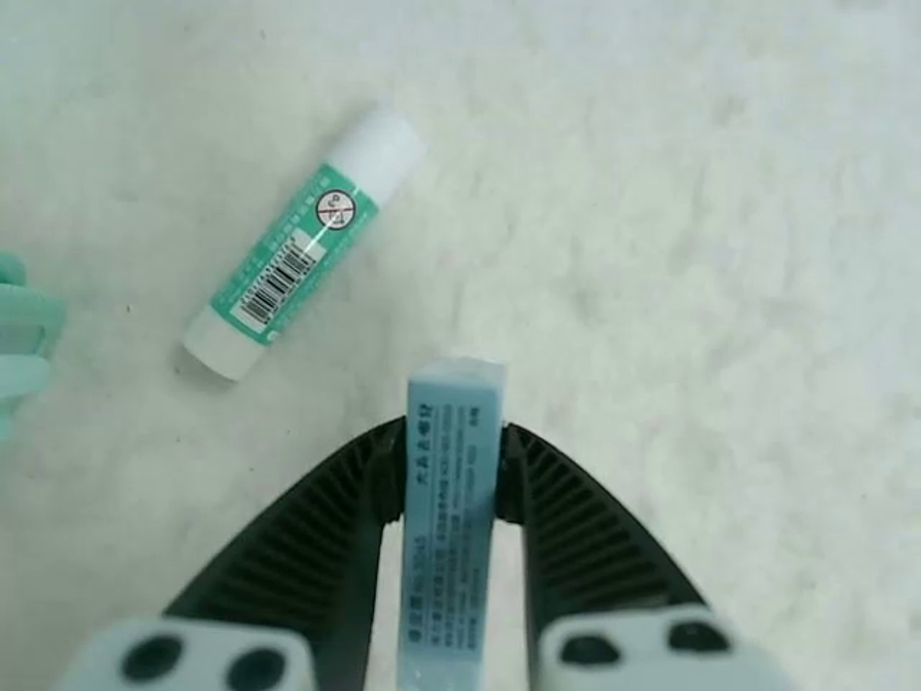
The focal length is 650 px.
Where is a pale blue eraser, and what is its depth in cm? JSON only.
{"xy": [449, 504], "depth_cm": 12.6}
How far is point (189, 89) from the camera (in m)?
0.188
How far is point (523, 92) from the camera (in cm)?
18.5
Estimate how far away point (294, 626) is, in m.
0.081
